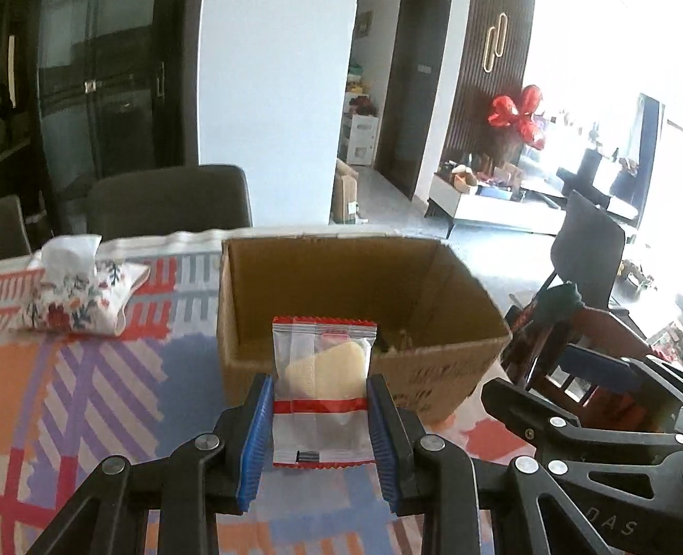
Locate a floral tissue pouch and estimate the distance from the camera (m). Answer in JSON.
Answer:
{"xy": [80, 294], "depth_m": 0.320}

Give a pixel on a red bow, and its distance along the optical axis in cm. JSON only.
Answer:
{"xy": [518, 111], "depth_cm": 205.8}

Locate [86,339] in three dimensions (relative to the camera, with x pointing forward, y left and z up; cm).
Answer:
(32.9, 34.4, -7.7)

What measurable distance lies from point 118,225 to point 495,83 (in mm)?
2608

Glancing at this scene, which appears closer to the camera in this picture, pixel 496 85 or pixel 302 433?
pixel 302 433

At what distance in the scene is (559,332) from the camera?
1.652ft

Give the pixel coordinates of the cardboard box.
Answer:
(354, 312)

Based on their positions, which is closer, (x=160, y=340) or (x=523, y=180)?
(x=160, y=340)

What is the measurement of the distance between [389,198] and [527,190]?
1.335m

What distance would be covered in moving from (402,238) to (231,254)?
0.173 metres

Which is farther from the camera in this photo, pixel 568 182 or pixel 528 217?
pixel 568 182

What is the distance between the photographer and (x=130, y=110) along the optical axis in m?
1.012

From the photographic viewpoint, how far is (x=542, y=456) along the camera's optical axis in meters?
0.086

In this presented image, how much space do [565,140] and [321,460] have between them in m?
3.574

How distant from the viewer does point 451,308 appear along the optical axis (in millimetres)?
331

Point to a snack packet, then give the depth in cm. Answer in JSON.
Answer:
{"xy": [321, 390], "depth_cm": 11.6}

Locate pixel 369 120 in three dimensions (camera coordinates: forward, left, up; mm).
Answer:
(3225, -326, 1720)

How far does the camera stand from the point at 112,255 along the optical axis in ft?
1.580

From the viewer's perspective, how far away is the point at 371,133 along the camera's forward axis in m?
3.319

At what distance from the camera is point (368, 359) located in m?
0.129

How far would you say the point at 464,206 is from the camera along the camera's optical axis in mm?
2165
